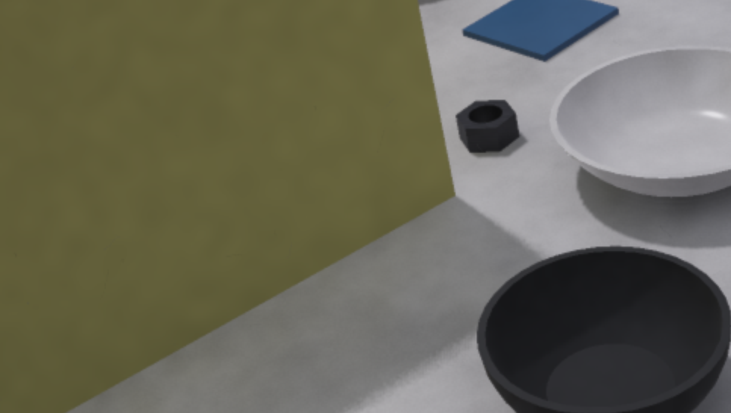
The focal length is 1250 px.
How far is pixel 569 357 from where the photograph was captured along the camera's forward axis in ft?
1.49

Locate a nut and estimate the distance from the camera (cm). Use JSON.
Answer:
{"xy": [488, 126], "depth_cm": 57.9}

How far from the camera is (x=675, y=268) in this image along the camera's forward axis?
17.29 inches

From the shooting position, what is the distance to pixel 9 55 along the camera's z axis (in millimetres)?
425

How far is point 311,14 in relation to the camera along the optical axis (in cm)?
48.3

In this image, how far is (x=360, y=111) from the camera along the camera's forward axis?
1.686 ft

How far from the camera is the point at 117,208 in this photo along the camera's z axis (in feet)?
1.54

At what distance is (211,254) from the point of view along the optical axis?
0.50m

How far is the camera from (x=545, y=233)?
1.720ft

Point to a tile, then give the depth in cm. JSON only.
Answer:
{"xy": [541, 23], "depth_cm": 67.5}

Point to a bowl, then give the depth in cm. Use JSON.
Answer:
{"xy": [606, 342], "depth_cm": 45.5}
